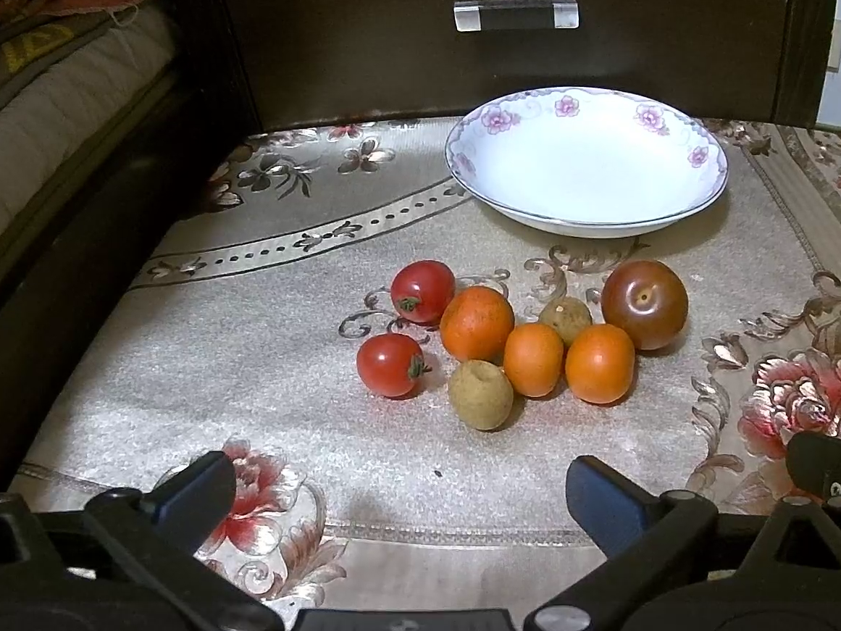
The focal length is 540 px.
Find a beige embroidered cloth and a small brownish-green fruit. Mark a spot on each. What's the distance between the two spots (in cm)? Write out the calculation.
Beige embroidered cloth: pixel (826, 310), depth: about 22.6 cm
Small brownish-green fruit: pixel (479, 388), depth: about 21.1 cm
Difference in the image plane: about 20.2 cm
Depth difference = 22.6 - 21.1 = 1.5 cm
Straight-line distance = sqrt(difference in the image plane^2 + depth difference^2) = sqrt(20.2^2 + 1.5^2) = 20.3 cm
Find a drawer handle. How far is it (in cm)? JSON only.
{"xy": [500, 12], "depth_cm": 32.6}
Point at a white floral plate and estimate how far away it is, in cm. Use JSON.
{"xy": [568, 159], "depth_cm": 34.5}
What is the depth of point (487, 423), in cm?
21.4
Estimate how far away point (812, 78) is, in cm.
31.0
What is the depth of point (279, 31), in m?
0.374
